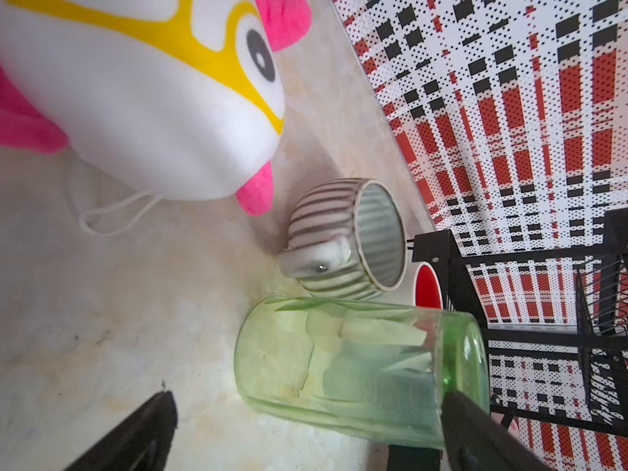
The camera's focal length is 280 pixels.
lateral move to align with the white mug @ (345, 254) - right: 1.0 inches
the white mug @ (345, 254) ahead of fingertips along the gripper's pointing direction - 4.1 inches
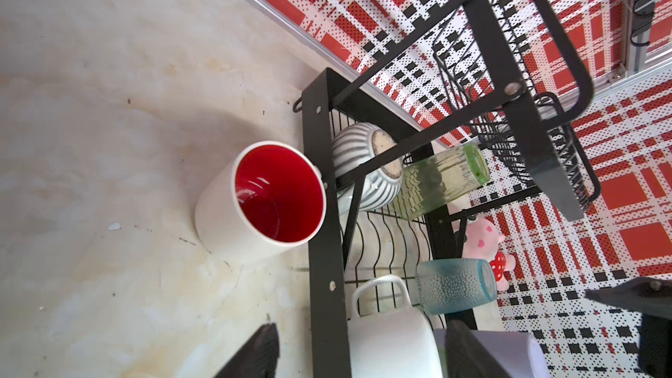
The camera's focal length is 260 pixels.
lateral move to align with the rack @ (494, 102) - right: 3.6 inches
the mug @ (280, 194) ahead of fingertips along the gripper's pointing direction - 6.9 inches
